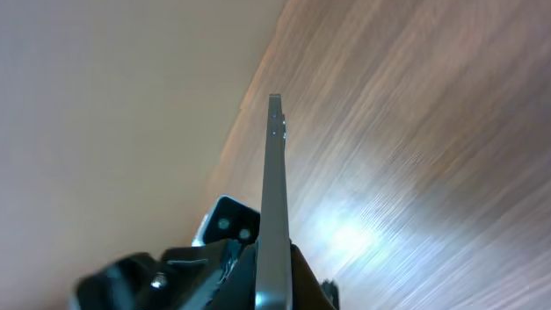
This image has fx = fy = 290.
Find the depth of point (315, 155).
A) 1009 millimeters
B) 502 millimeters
B) 502 millimeters
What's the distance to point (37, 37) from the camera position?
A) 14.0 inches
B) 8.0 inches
A) 14.0 inches
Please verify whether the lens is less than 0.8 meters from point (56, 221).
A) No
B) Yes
B) Yes
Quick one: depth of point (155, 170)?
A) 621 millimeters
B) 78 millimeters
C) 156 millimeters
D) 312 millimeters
A) 621 millimeters
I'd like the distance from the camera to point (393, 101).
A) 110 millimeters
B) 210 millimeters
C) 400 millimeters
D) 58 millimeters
C) 400 millimeters
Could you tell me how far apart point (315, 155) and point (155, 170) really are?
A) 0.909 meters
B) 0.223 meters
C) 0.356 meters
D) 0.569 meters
C) 0.356 meters
